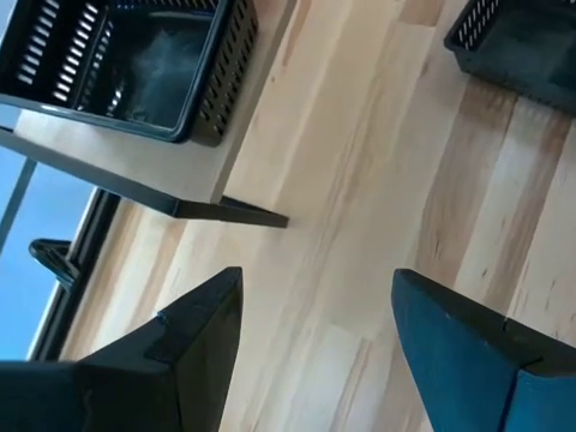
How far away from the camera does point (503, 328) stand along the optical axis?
70 millimetres

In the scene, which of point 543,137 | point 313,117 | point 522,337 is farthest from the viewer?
point 313,117

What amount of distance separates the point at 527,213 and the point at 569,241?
3.7 centimetres

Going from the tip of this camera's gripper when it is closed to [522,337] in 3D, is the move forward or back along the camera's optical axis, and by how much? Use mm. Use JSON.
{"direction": "back", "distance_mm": 43}

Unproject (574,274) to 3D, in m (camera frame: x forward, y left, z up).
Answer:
(0.303, -0.226, -0.046)

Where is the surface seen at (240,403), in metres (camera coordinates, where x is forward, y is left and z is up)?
(0.368, 0.045, -0.180)

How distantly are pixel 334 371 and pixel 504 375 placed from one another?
30.8 cm

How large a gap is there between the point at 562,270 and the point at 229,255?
293 mm

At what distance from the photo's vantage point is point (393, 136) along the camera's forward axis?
366mm

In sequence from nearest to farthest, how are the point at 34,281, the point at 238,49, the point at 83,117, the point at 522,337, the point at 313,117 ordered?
the point at 522,337, the point at 83,117, the point at 238,49, the point at 313,117, the point at 34,281

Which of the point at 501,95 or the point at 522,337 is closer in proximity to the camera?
the point at 522,337

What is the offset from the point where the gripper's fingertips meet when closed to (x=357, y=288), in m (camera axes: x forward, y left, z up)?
(0.244, -0.052, -0.046)

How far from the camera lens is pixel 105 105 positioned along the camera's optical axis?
276 mm

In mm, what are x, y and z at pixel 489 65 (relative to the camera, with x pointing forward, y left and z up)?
(310, -161, 121)

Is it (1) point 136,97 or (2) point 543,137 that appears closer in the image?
(1) point 136,97

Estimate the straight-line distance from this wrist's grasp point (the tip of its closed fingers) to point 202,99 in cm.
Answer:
12.9

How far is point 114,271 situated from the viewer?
43.8 cm

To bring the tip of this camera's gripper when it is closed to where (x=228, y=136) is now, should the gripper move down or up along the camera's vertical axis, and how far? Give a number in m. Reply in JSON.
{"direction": "up", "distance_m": 0.071}

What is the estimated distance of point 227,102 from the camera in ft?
0.78

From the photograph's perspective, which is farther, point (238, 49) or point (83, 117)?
point (238, 49)

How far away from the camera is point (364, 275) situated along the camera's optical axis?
1.158 feet

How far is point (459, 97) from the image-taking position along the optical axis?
1.157 feet

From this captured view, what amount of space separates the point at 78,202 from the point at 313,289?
1485 millimetres

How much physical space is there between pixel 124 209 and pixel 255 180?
0.539ft

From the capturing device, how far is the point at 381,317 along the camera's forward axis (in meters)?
0.34

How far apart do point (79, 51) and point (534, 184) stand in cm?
37.0

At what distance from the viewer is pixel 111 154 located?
0.880 feet
